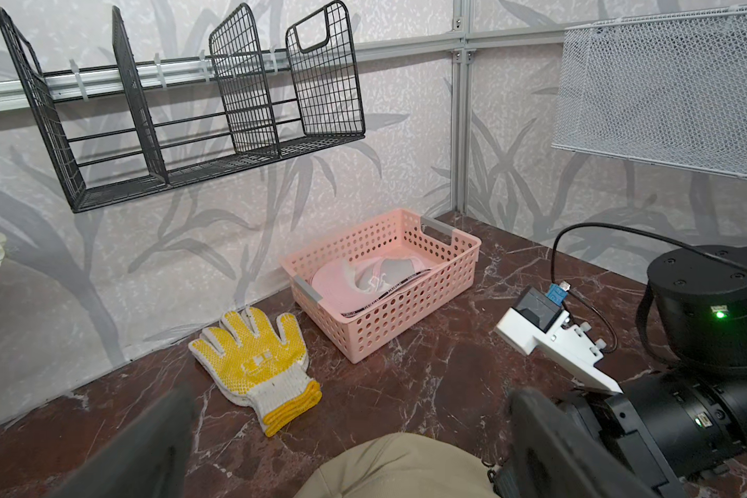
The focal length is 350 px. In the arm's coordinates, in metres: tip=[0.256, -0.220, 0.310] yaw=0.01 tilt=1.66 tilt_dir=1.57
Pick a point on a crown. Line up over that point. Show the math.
Crown: at (391, 483)
Spot straight below the gripper: below the image
Offset right in the image ≈ 0.014 m
Offset up in the image ≈ 0.095 m
Image right, in the arm's axes = (cos(yaw), sin(yaw)) = (cos(0.01), sin(0.01)) = (1.000, 0.010)
Image up, in the arm's axes = (-sin(yaw), cos(yaw)) = (-0.010, 1.000)
Move = offset right × image right + offset up × image up = 0.014 × (1.000, 0.010) + 0.095 × (-0.010, 1.000) = (0.013, 0.095) m
Target = tip + move = (0.256, -0.220) + (0.013, 0.095) = (0.269, -0.125) m
Length of the move = √(0.013² + 0.095²) = 0.096 m
Lined up to begin with (within 0.02 m)? 0.096 ≥ 0.02, so no
